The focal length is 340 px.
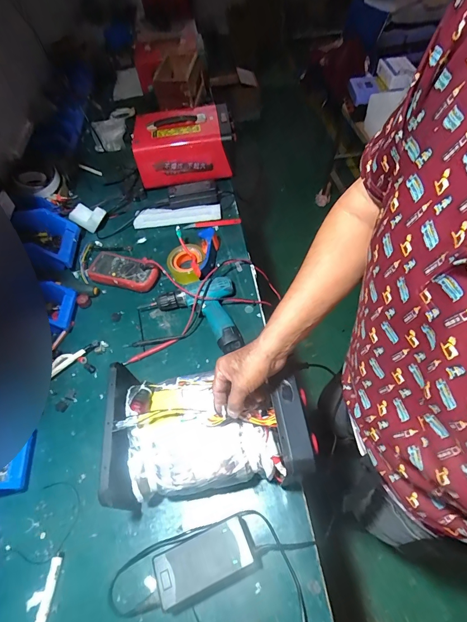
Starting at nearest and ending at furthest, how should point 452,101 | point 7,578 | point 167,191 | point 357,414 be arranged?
1. point 452,101
2. point 357,414
3. point 7,578
4. point 167,191

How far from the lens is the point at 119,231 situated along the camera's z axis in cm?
100.5

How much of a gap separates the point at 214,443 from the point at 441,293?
434 mm

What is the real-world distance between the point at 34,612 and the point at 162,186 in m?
1.049

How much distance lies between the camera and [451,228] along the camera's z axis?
0.217 metres

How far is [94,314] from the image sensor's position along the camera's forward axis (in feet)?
2.721

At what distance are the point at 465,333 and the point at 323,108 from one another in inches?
99.89

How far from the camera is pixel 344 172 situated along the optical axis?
2.284 m

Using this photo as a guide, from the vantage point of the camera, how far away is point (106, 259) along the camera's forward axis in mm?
885

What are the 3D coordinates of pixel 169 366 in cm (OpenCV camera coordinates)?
(-14.2, 12.3, 75.2)

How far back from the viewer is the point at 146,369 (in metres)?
0.747

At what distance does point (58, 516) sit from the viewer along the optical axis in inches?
23.45

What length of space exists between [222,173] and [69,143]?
0.604 meters

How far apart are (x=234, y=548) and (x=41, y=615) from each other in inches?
12.25

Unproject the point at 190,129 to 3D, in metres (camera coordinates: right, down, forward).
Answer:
(-0.134, -0.563, 1.049)

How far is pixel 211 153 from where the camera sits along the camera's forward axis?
1053 mm

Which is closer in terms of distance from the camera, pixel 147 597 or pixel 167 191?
pixel 147 597

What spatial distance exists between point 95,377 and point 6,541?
310mm

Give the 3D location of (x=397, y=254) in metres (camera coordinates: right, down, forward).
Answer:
(0.130, -0.044, 0.268)

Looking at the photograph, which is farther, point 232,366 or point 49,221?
point 49,221

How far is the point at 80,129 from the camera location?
1.262 metres

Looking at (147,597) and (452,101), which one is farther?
(147,597)

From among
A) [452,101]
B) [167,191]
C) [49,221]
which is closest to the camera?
[452,101]
